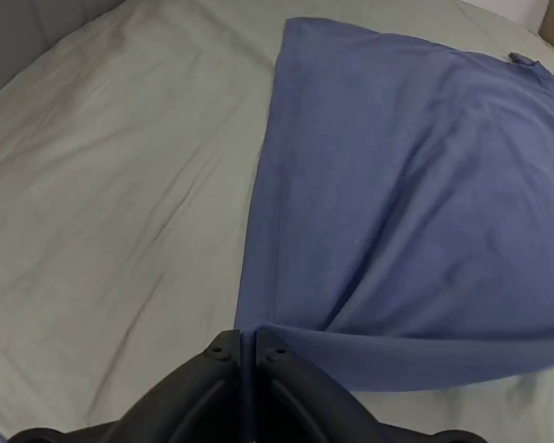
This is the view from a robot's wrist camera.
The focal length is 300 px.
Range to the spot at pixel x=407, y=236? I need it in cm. ~17.9 centimetres
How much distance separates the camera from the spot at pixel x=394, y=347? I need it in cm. ~12.6 centimetres
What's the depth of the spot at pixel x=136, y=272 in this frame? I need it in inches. ~6.4 inches
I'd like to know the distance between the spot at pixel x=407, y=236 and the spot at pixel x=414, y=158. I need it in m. ~0.078 metres
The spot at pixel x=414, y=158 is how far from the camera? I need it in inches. ~8.7 inches
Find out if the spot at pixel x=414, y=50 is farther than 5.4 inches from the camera Yes
